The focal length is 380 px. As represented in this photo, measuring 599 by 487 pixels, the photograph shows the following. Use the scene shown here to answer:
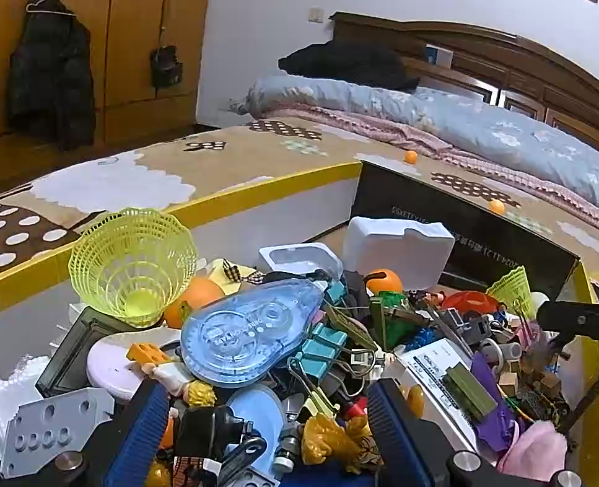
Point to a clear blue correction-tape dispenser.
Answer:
(246, 335)

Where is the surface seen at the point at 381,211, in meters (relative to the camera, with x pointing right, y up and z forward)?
(0.110, 0.043, 0.497)

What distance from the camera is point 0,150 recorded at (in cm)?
126.8

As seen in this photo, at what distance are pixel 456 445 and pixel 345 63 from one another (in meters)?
1.595

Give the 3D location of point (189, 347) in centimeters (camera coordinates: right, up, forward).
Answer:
(-4.5, -4.3, 14.8)

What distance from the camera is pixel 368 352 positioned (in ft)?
0.574

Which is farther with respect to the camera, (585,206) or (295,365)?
(585,206)

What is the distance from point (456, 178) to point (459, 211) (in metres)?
0.656

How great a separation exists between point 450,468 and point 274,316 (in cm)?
11.3

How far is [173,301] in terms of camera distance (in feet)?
0.546

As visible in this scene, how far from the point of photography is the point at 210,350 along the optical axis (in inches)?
5.90

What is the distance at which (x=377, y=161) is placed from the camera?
3.330 ft

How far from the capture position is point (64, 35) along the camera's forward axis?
4.226 feet

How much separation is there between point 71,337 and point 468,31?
2.083 metres

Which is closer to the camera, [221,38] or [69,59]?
[69,59]

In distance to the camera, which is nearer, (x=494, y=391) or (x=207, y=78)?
(x=494, y=391)

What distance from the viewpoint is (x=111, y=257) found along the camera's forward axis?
16.6cm

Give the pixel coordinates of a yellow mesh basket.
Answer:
(133, 259)

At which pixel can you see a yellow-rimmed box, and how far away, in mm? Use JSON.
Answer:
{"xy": [271, 193], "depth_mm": 365}

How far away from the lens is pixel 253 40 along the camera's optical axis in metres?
2.147
